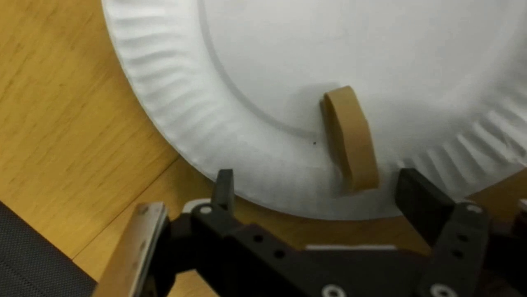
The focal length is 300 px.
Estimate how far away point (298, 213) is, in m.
0.175
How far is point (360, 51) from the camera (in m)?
0.147
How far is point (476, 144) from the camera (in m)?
0.149
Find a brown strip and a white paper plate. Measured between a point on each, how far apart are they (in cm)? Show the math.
Brown strip: at (344, 119), depth ≈ 14.5 cm
White paper plate: at (233, 63), depth ≈ 16.1 cm
Difference across the image ≈ 6.3 cm
Depth difference = 16.1 - 14.5 = 1.6 cm
Total distance = sqrt(difference across the image^2 + depth difference^2) = sqrt(6.3^2 + 1.6^2) = 6.5 cm
